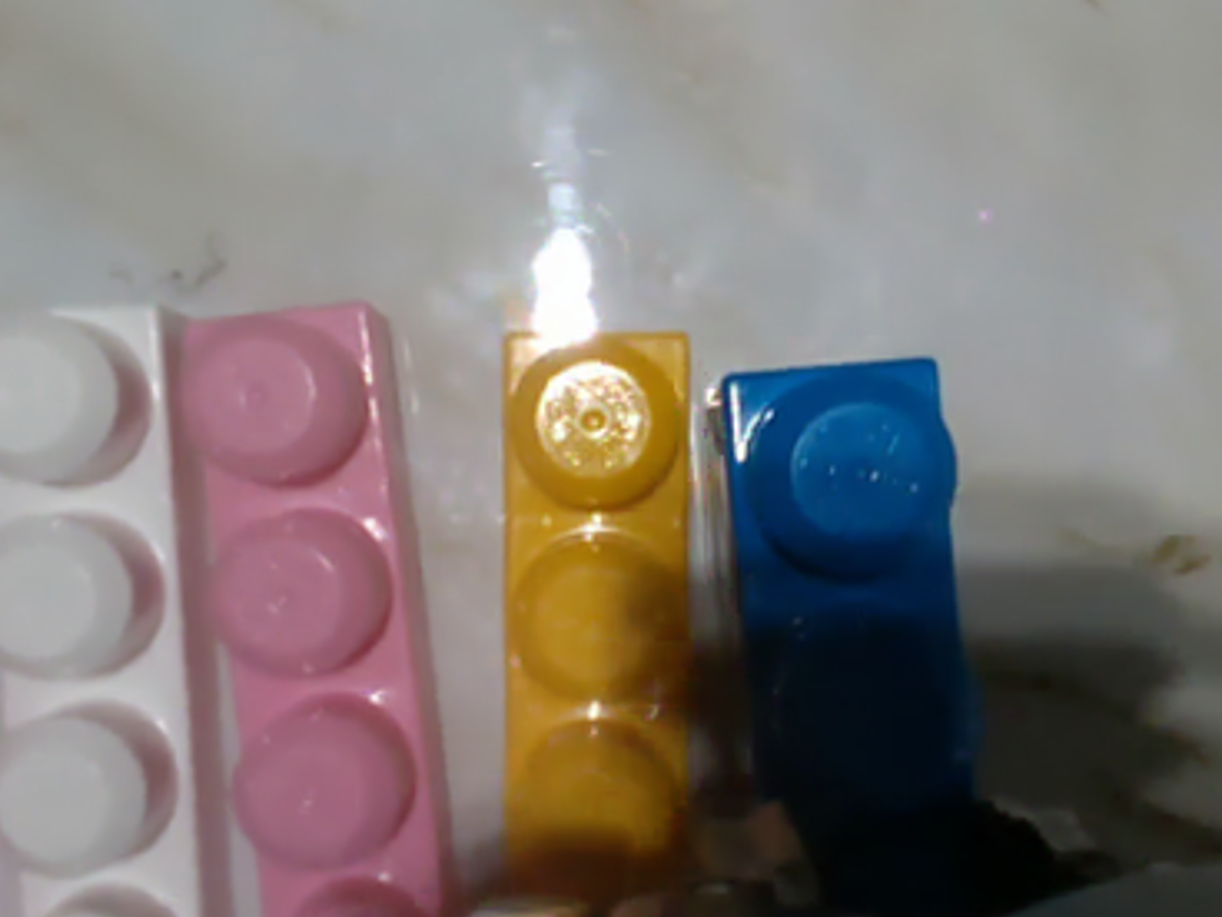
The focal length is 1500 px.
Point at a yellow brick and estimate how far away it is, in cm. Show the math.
Position in the image: (596, 397)
Endpoints: (509, 619), (685, 619)
Size in pixels = 685 − 509 = 176 px
Physical size ≈ 2.8 cm
Distance = focal length × physical size ÷ size in pixels = 1500 × 2.8 ÷ 176 = 23.9 cm
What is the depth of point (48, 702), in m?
0.25
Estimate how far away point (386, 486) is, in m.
0.25
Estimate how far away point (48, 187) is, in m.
0.27
